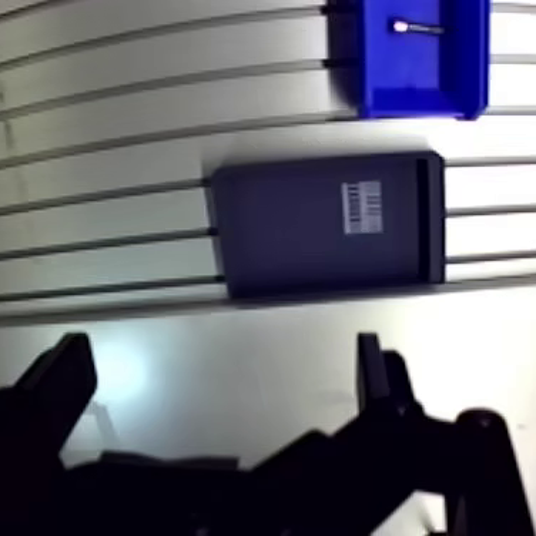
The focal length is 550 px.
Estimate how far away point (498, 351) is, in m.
0.572
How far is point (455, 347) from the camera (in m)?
0.569
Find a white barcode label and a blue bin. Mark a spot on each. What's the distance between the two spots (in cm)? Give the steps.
White barcode label: pixel (359, 193), depth ≈ 50.6 cm
Blue bin: pixel (422, 67), depth ≈ 46.5 cm
Gap in the image plane ≈ 12.5 cm
Depth gap = 50.6 - 46.5 = 4.1 cm
Distance = √(gap in the image plane² + depth gap²) = √(12.5² + 4.1²) = 13.2 cm
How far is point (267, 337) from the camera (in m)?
0.559
